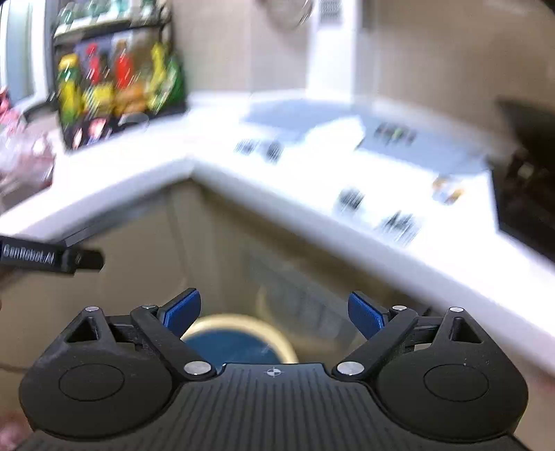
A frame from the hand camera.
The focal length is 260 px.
[request] Depth to point (110, 97), please.
(A) 90.7 centimetres
(B) 143.5 centimetres
(C) 57.4 centimetres
(D) 36.3 centimetres
[reply] (C) 57.4 centimetres
[request] What's the depth of point (88, 256) in this frame?
(A) 17.2 centimetres
(B) 11.8 centimetres
[reply] (A) 17.2 centimetres
[request] From this vantage point, how far off is point (325, 53)?
(A) 85.9 centimetres
(B) 60.3 centimetres
[reply] (B) 60.3 centimetres
[request] Compute the depth of point (260, 261) in camera coordinates.
(A) 74.7 centimetres
(B) 41.7 centimetres
[reply] (B) 41.7 centimetres
